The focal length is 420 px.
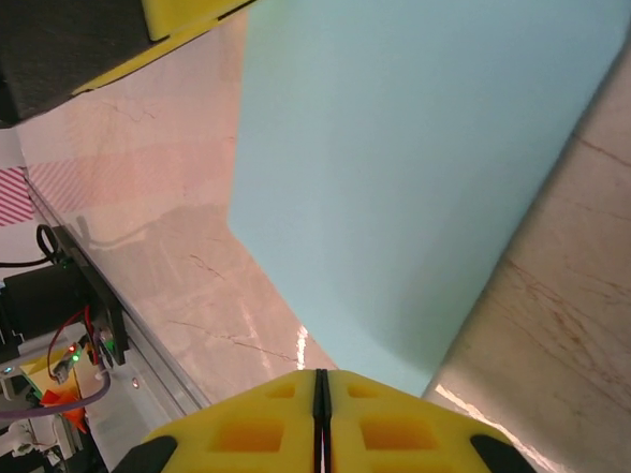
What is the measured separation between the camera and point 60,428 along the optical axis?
1.10 meters

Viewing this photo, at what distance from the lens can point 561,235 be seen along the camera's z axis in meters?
0.07

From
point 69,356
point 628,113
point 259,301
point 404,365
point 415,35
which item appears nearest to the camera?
point 628,113

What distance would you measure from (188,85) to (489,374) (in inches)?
5.51

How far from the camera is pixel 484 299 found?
0.287 ft

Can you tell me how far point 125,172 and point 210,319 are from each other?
0.351 ft

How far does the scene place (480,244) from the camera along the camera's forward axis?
0.277 ft

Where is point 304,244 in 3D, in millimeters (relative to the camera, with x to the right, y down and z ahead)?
(-3, 2, 130)

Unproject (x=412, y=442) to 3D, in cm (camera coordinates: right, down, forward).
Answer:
(1.6, 3.4, 7.0)

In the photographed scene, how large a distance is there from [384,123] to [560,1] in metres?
0.04

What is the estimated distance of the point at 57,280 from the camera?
0.39 metres

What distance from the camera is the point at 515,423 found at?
0.09 m

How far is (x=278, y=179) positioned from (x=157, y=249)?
0.446ft

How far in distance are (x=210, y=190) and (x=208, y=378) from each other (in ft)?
0.38

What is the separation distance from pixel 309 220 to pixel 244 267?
50 mm

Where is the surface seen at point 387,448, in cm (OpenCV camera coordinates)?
(1.2, 3.6, 7.1)

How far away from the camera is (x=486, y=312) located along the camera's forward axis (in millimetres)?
88

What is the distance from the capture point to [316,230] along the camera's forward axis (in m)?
0.12

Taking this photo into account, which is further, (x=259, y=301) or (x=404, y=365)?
(x=259, y=301)

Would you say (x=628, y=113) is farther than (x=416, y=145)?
No

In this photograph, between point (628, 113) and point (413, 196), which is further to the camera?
point (413, 196)

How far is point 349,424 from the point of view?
66mm

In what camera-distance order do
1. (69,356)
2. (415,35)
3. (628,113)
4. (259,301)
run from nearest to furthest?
(628,113)
(415,35)
(259,301)
(69,356)
